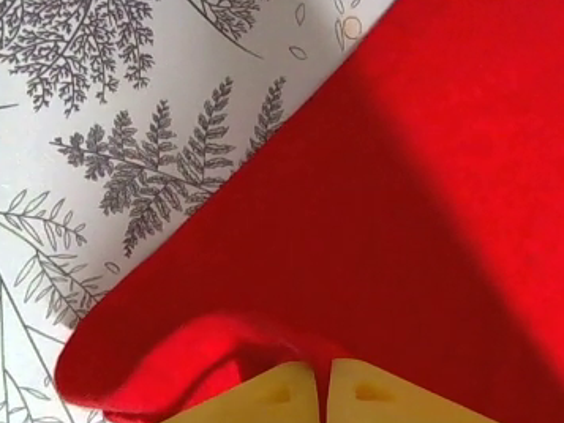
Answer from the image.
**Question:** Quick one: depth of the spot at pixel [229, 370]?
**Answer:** 19.1 centimetres

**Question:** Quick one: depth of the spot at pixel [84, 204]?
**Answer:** 18.0 centimetres

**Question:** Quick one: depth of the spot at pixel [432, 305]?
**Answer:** 22.0 centimetres

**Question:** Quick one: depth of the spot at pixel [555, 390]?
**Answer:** 24.7 centimetres

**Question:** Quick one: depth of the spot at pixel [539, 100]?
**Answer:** 22.7 centimetres

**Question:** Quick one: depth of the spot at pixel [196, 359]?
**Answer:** 19.0 centimetres

